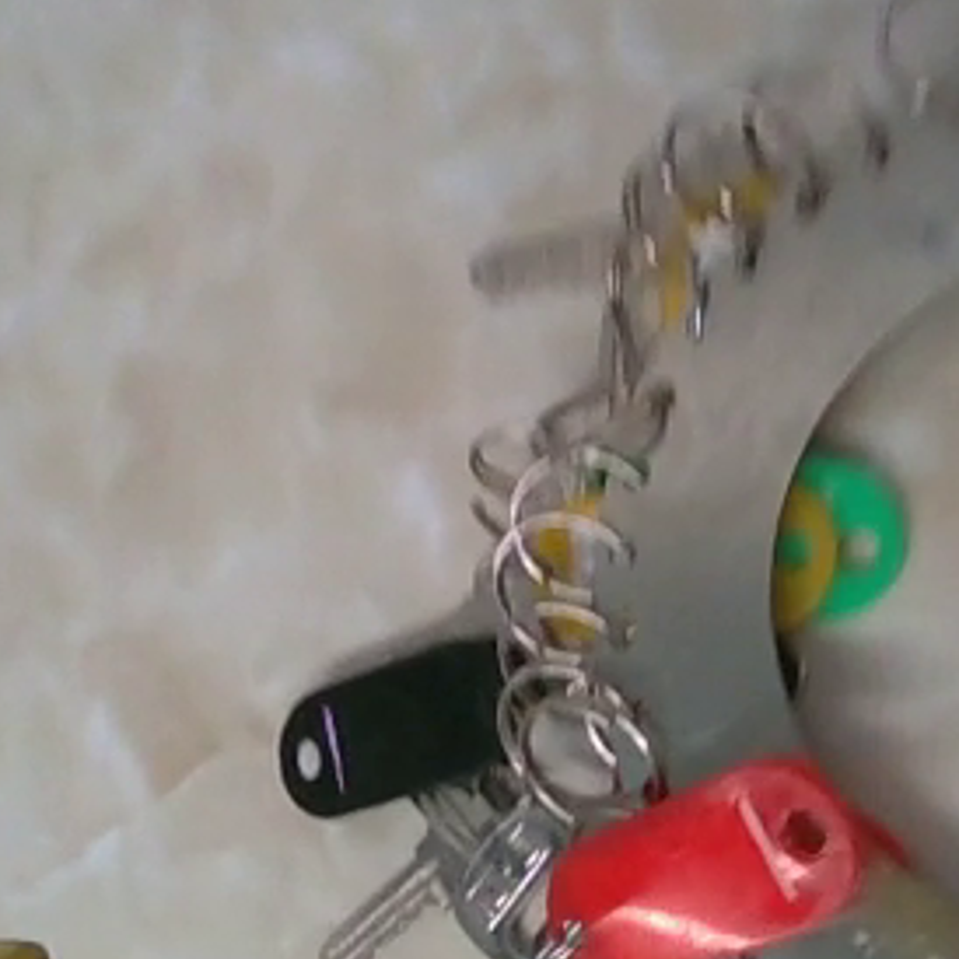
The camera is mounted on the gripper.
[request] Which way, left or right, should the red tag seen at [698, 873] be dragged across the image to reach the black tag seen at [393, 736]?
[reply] left
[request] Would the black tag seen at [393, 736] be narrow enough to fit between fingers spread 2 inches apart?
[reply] yes
